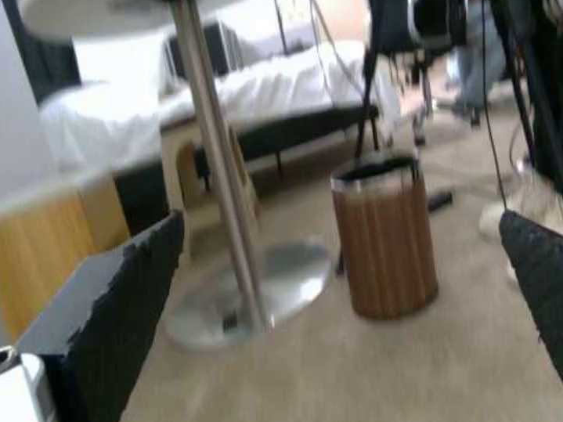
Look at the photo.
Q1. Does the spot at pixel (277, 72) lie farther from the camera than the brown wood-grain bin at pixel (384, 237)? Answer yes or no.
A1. yes

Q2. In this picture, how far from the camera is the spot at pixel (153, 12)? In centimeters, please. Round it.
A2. 125 cm

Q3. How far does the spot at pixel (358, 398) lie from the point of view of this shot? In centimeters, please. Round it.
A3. 70 cm

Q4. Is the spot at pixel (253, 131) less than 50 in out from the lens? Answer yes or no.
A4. no

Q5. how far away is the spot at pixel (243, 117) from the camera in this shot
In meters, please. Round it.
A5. 2.39 m

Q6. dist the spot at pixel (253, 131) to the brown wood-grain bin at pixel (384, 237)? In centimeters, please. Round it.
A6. 164 cm

